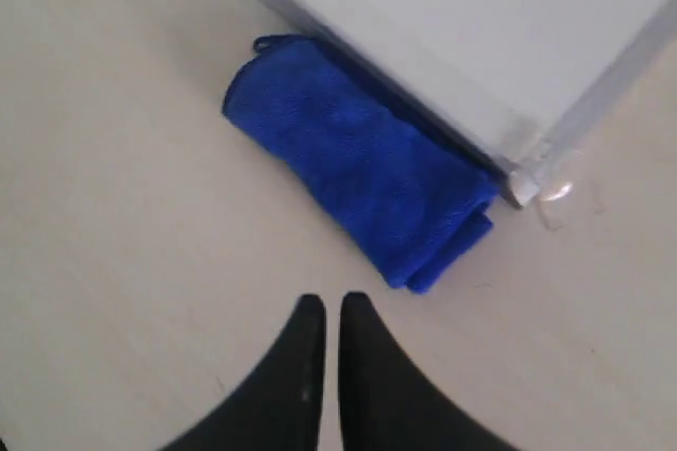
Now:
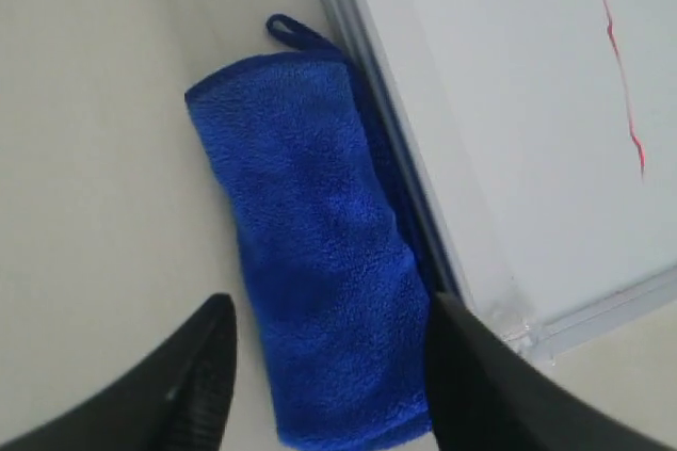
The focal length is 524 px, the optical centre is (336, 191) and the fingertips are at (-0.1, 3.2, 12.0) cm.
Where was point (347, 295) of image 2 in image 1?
[373, 167]
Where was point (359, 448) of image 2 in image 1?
[438, 256]
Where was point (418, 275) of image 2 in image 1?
[425, 138]
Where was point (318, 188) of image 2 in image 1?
[321, 115]
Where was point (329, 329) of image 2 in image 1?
[374, 194]
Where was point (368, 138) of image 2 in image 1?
[345, 73]
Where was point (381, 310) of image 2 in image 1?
[403, 167]
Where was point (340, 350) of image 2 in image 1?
[387, 202]
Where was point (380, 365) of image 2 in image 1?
[419, 200]
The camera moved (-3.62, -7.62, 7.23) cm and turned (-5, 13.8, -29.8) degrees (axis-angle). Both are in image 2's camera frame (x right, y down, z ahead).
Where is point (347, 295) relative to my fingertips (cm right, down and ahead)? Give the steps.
Match in image 1: (373, 167)
Lens distortion: small
Without the rotation = (373, 167) rotated by (5, -13.8, 29.8) degrees = (270, 112)
Shift in y = 112 - 295 = -183 px
Pixels from centre = 112 - 191 = -79 px
Depth = (focal length * move down - pixels from centre * move ahead) / shift = (524 * (-7.62) - (-79) * 7.23) / (-183) = (-3992.88 - (-571.17)) / (-183) = -3421.71 / (-183) = 18.7 cm
Right of the camera = (x - centre x) * depth / focal length = (347 - 336) * 18.7 / 524 = 0.4 cm
Down from the camera = (y - centre y) * depth / focal length = (295 - 191) * 18.7 / 524 = 3.7 cm
From the fingertips = (right, down, depth) - fingertips = (0.4, 3.7, 18.7) - (-0.1, 3.2, 12.0) = (0.5, 0.5, 6.7) cm
If I closed now, would that point be between the fingertips? no
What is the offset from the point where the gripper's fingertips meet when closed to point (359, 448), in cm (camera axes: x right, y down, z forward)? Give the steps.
Match in image 1: (438, 256)
Lens distortion: small
Without the rotation = (438, 256) rotated by (5, -13.8, 29.8) degrees = (282, 221)
Shift in y = 221 - 448 = -227 px
Pixels from centre = 221 - 191 = 30 px
Depth = (focal length * move down - pixels from centre * move ahead) / shift = (524 * (-7.62) - 30 * 7.23) / (-227) = (-3992.88 - 216.9) / (-227) = -4209.78 / (-227) = 18.5 cm
Right of the camera = (x - centre x) * depth / focal length = (359 - 336) * 18.5 / 524 = 0.8 cm
Down from the camera = (y - centre y) * depth / focal length = (448 - 191) * 18.5 / 524 = 9.1 cm
From the fingertips = (right, down, depth) - fingertips = (0.8, 9.1, 18.5) - (-0.1, 3.2, 12.0) = (0.9, 5.9, 6.5) cm
If I closed now, would that point be between the fingertips? no
